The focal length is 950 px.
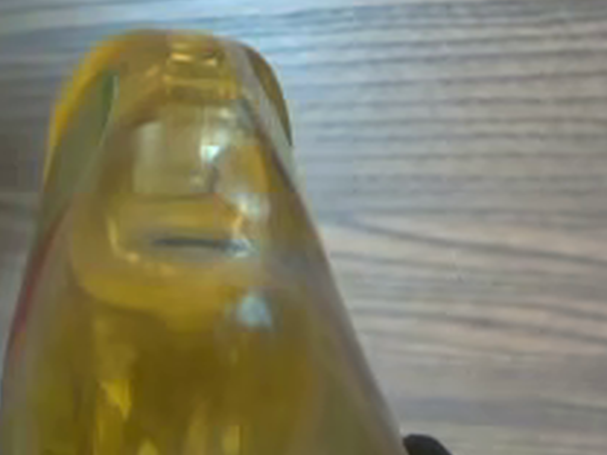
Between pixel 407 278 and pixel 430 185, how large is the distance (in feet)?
0.128

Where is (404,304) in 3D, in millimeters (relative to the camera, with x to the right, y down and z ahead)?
(39, 31, 399)

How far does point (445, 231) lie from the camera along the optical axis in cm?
39.9

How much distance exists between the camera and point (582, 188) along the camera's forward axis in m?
0.411

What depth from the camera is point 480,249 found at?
1.323 ft

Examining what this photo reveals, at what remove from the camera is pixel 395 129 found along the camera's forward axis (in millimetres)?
387

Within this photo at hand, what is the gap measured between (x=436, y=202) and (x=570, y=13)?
0.311 ft

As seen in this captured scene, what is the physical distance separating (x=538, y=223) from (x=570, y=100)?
0.052 m

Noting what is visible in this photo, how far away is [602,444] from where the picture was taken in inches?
16.91

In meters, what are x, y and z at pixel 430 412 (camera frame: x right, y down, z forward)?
(0.051, 0.076, 0.408)

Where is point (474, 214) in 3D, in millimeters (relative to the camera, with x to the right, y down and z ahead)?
(68, -6, 401)

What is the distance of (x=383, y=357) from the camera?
1.312 feet

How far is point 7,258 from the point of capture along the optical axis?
0.356 meters

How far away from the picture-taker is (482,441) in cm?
41.6

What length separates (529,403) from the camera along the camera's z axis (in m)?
0.419
